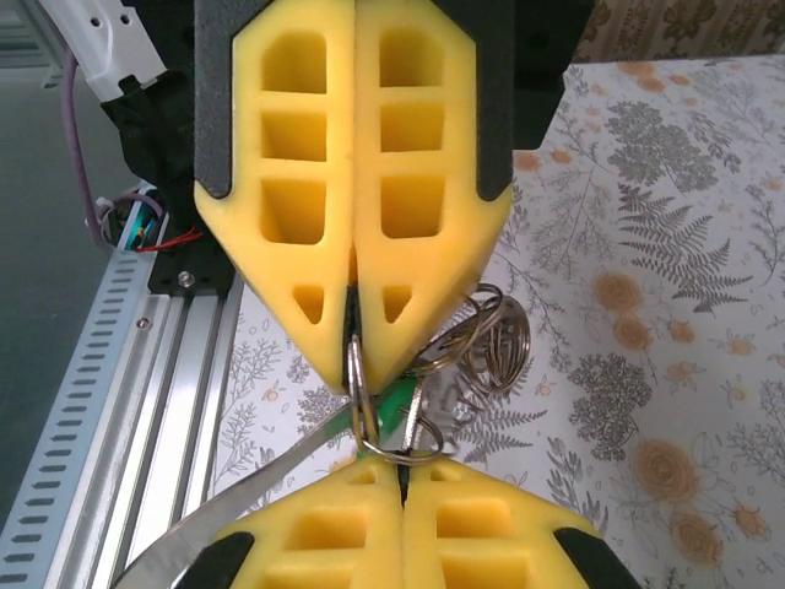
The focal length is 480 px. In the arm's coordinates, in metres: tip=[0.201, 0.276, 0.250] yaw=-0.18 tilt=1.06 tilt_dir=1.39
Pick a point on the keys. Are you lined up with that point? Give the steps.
Keys: pixel (395, 405)
Where the gripper would land if lowered vertically: (400, 585)
Offset right in the picture ~ -0.001 m
Offset up in the picture ~ 0.012 m
Picture right, in the arm's axes = (cos(yaw), sin(yaw)) = (cos(-0.18), sin(-0.18)) = (0.984, -0.179)
Picture up, in the arm's axes = (-sin(yaw), cos(yaw)) = (0.179, 0.984)
Move = offset right * picture right + offset up * picture up = -0.001 * (0.984, -0.179) + 0.012 * (0.179, 0.984) = (0.001, 0.012) m
New position = tip + move = (0.201, 0.276) + (0.001, 0.012) = (0.202, 0.288) m
Distance to move = sqrt(0.001**2 + 0.012**2) = 0.012 m
Lined up (within 0.02 m)? 0.012 < 0.02, so yes
